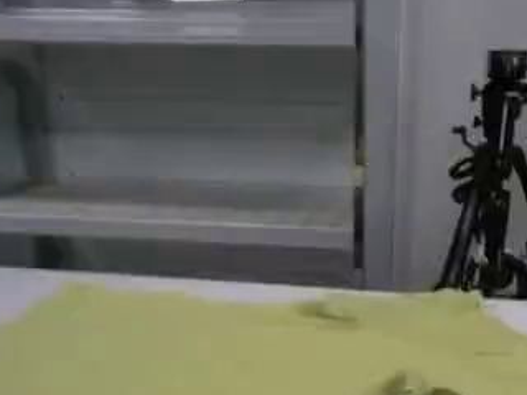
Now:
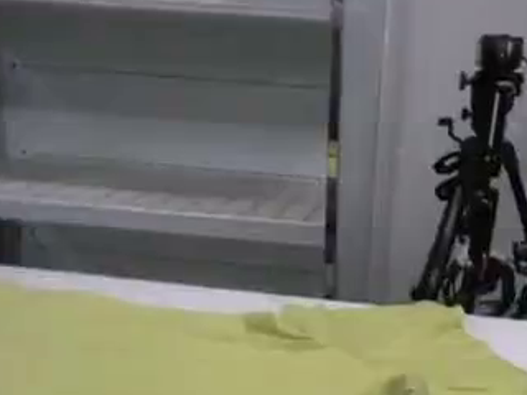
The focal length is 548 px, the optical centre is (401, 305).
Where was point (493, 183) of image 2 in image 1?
[505, 185]
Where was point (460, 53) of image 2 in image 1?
[470, 65]
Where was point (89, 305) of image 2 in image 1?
[168, 300]
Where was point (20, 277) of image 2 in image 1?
[105, 281]
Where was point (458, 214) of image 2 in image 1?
[474, 215]
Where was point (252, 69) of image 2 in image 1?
[278, 90]
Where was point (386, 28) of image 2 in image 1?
[400, 45]
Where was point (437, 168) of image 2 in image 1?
[452, 173]
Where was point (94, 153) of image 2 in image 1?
[135, 173]
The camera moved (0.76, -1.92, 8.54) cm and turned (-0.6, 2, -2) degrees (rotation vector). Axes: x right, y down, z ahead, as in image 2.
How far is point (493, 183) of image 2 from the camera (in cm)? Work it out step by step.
Same point in image 1: (505, 185)
Lens distortion: small
Corrected for the turn = (505, 185) rotated by (0.6, -2, 2) degrees = (490, 183)
Disparity in x = 490 - 493 = -3 px, too small to triangulate
Estimated depth ≈ 92.9 cm
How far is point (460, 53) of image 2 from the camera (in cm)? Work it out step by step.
Same point in image 1: (470, 65)
Lens distortion: small
Corrected for the turn = (470, 65) rotated by (0.6, -2, 2) degrees = (459, 61)
Disparity in y = 61 - 53 = 8 px, too small to triangulate
Estimated depth ≈ 132.4 cm
